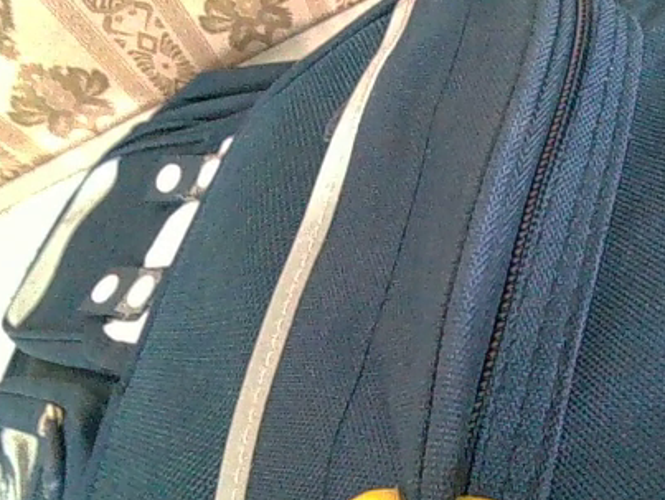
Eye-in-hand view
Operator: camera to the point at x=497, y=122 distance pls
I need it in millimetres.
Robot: Somewhere near 106mm.
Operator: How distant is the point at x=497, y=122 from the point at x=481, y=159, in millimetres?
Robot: Around 7mm.
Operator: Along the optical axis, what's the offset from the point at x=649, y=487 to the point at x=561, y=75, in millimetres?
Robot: I'd say 23mm.
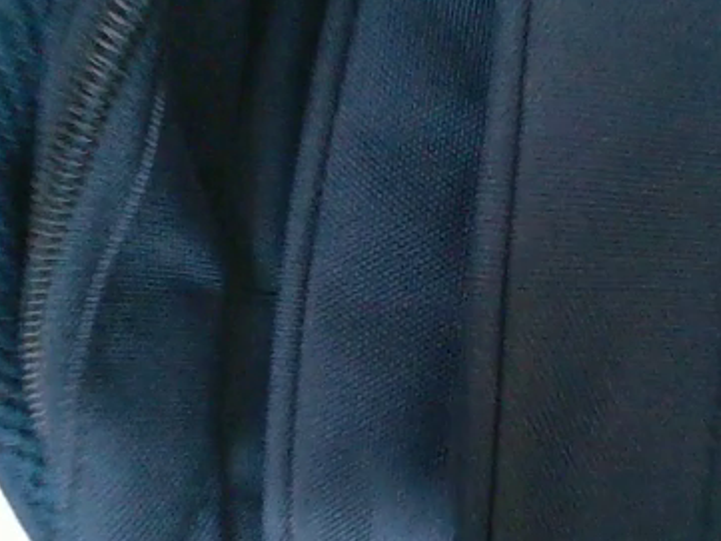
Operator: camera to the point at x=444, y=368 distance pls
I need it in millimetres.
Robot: Somewhere near 115mm.
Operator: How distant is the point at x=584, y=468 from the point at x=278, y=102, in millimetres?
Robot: Around 74mm.
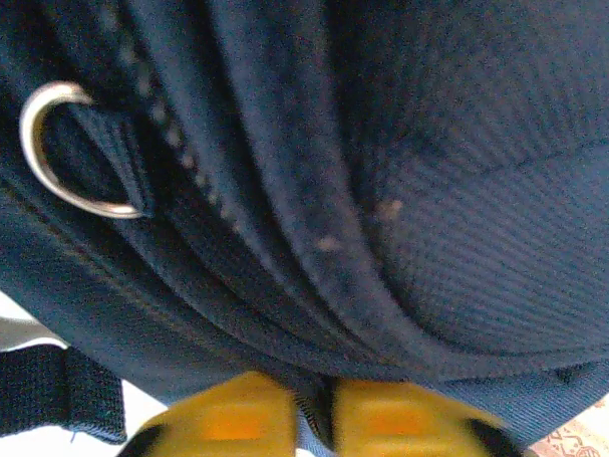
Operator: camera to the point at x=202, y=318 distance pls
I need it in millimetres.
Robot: Somewhere near 76mm.
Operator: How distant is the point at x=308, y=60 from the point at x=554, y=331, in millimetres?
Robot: Around 74mm.
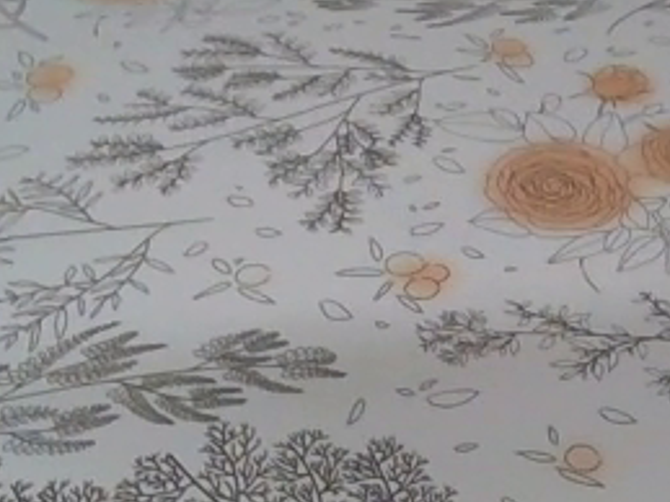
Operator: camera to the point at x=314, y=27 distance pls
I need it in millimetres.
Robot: Somewhere near 342mm.
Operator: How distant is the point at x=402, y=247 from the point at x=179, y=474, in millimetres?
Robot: Around 83mm.
